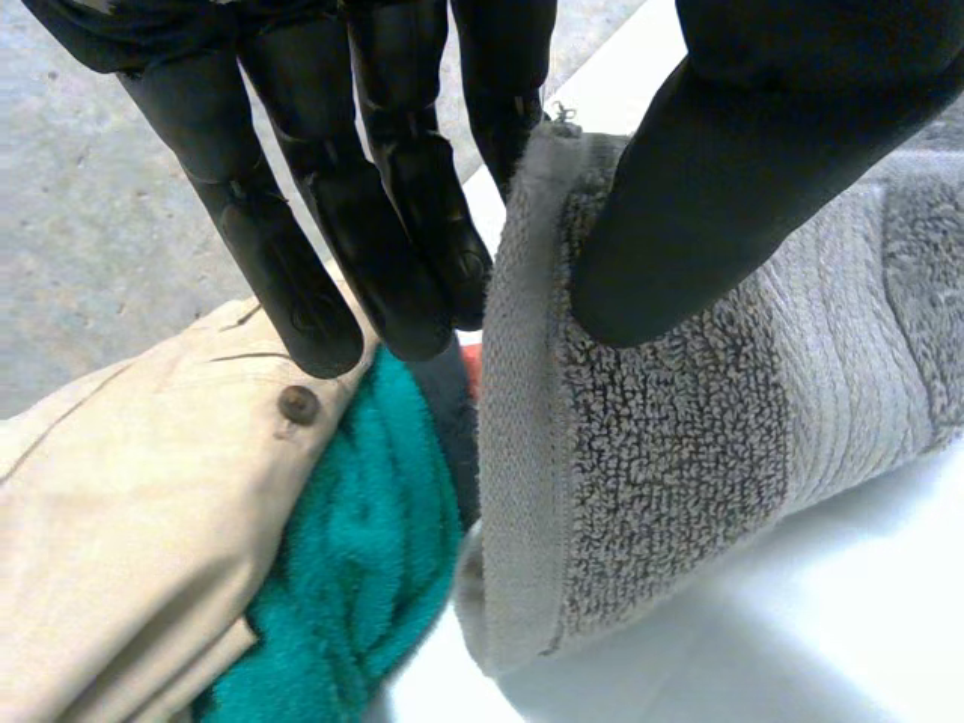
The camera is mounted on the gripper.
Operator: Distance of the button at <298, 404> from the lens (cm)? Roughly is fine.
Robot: About 23 cm.
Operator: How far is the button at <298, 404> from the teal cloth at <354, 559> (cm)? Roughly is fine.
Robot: About 6 cm.
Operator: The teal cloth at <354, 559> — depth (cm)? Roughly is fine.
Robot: About 22 cm.
